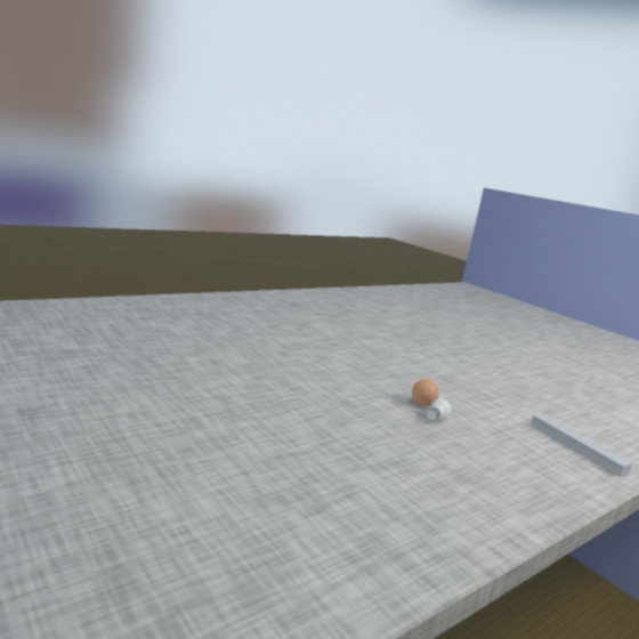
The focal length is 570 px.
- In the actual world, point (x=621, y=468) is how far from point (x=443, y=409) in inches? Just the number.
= 8.5
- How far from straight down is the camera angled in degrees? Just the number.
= 73
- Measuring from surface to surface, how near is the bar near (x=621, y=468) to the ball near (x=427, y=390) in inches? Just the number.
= 5.1
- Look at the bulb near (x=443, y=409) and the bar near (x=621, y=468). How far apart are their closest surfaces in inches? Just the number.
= 4.7
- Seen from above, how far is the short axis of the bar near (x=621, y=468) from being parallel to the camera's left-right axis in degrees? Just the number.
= 33
